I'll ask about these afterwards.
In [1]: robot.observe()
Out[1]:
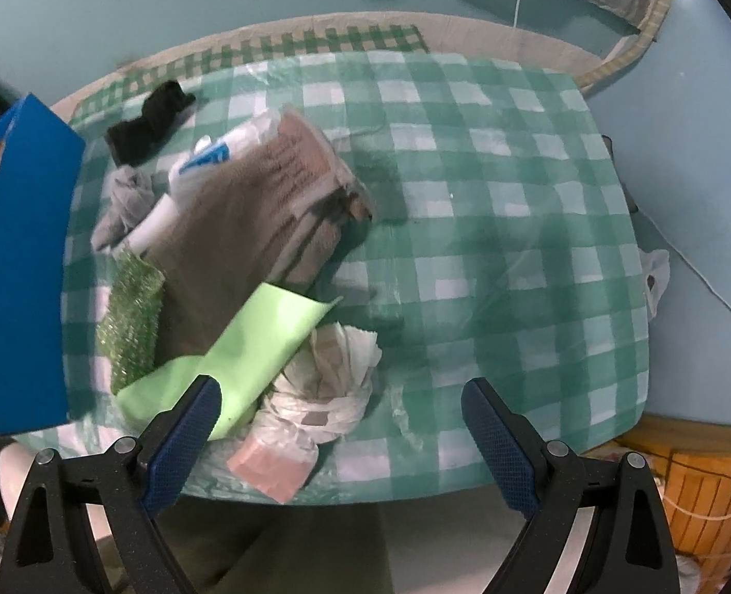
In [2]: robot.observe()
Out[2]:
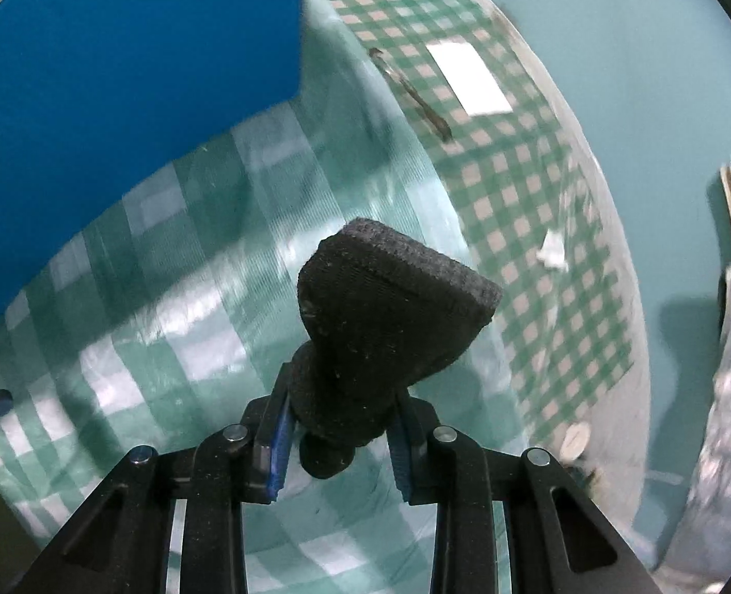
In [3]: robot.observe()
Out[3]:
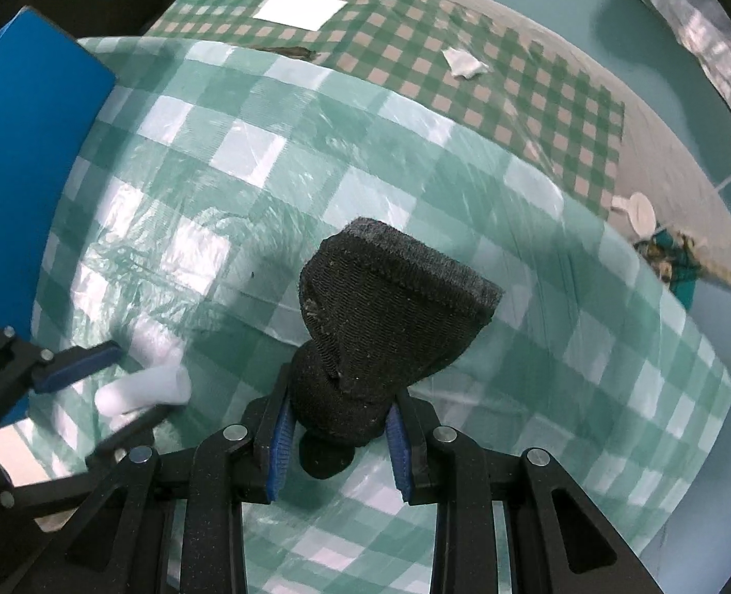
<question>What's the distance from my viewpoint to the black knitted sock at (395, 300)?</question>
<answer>0.075 m</answer>
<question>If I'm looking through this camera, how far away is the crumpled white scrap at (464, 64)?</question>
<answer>0.450 m</answer>
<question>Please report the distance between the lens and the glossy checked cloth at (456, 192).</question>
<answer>0.138 m</answer>
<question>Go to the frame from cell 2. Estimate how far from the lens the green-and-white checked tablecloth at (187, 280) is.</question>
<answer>0.114 m</answer>
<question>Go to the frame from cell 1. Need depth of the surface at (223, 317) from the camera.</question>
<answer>0.175 m</answer>
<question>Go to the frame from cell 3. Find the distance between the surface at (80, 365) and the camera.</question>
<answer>0.107 m</answer>
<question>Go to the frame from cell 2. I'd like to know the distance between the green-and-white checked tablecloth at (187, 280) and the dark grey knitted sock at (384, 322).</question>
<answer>0.086 m</answer>
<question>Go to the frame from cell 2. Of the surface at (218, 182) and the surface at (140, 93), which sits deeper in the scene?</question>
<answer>The surface at (218, 182)</answer>
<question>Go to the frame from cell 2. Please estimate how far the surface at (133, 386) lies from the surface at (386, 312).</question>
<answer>0.118 m</answer>
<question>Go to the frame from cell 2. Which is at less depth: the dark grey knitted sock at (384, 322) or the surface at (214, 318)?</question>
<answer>The dark grey knitted sock at (384, 322)</answer>
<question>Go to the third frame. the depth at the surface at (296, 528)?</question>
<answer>0.143 m</answer>
